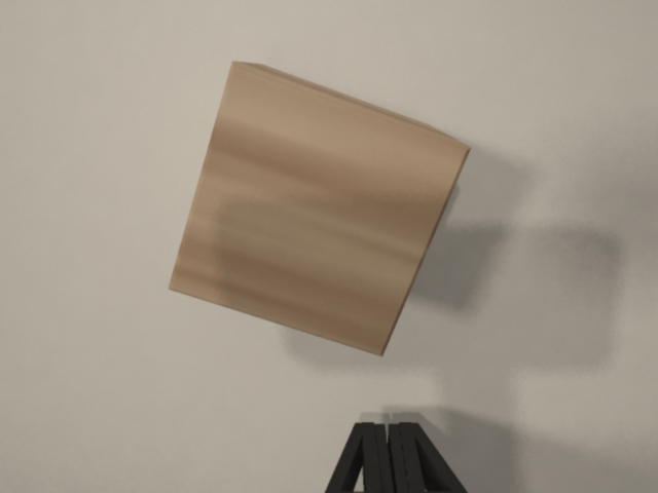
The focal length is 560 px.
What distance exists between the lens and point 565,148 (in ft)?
0.356

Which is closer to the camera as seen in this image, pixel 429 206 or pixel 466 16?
pixel 429 206

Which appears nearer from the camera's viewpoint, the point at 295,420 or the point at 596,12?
the point at 596,12

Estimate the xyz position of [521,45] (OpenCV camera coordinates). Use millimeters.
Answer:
(36, -37, 103)

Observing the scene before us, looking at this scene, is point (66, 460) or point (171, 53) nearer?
point (171, 53)

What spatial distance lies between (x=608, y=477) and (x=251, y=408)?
3.39 inches

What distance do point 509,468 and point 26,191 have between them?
0.403ft

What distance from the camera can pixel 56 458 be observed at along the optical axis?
13.0 centimetres

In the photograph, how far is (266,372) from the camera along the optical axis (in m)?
0.123

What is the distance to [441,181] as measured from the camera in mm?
76

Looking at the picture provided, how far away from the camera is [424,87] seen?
0.345 feet

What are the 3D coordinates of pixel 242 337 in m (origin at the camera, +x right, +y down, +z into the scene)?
(-0.019, 0.020, 0.121)

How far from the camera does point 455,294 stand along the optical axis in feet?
0.386

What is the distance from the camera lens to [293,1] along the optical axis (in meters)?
0.101

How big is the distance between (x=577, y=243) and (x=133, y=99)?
93 mm

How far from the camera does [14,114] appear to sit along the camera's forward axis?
0.350ft
